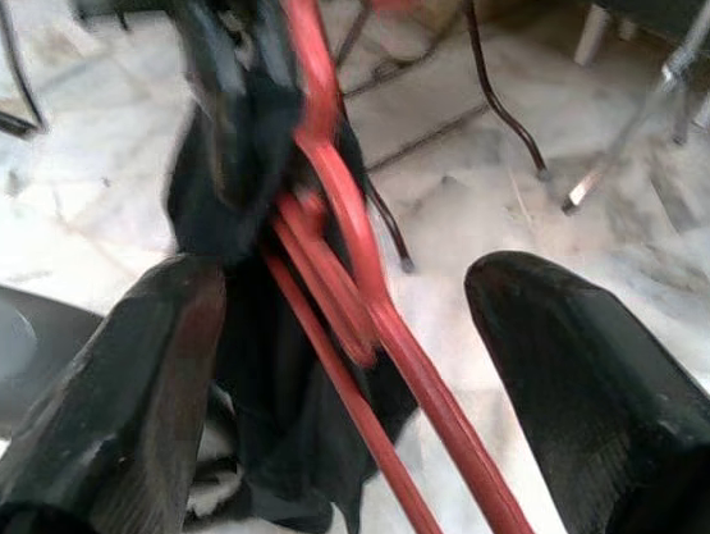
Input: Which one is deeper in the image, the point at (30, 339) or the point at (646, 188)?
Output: point at (646, 188)
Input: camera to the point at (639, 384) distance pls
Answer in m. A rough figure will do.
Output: 0.06
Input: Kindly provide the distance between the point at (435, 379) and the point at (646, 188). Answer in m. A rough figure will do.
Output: 1.31
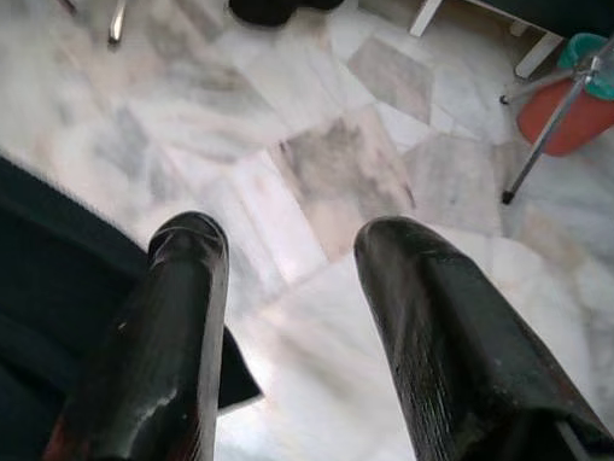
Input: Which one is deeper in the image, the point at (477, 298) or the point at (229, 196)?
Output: point at (229, 196)
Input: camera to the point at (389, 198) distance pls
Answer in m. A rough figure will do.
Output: 1.10
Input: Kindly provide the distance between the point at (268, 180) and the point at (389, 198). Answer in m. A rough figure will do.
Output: 0.28
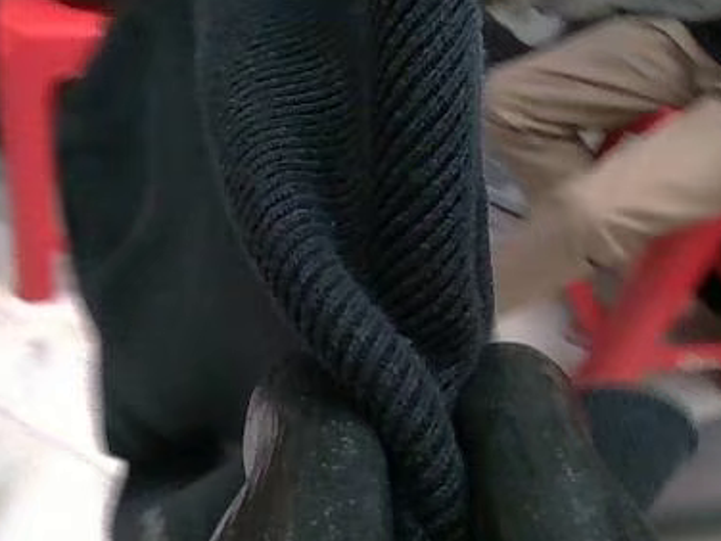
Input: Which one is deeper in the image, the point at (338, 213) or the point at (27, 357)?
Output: point at (27, 357)
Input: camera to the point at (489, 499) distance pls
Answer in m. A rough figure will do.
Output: 0.06
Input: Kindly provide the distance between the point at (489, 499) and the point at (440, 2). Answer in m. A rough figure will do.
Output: 0.05
